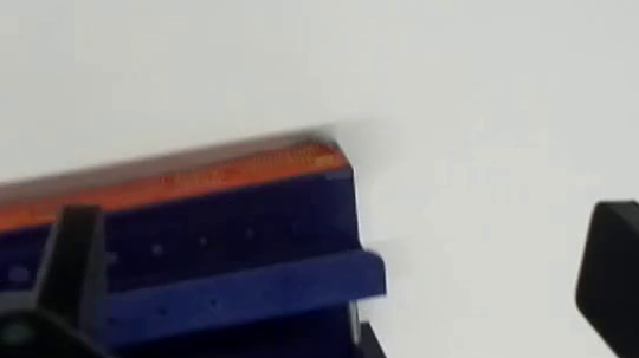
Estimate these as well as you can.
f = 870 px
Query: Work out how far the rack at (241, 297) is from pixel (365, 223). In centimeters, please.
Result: 8.7
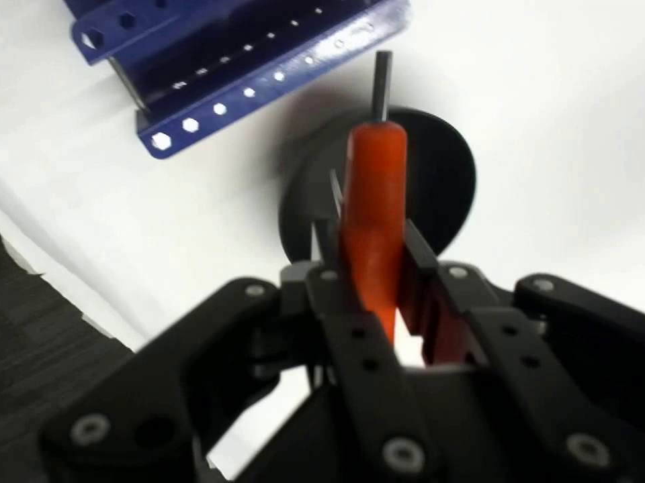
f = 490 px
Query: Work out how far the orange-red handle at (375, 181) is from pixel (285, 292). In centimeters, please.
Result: 4.5
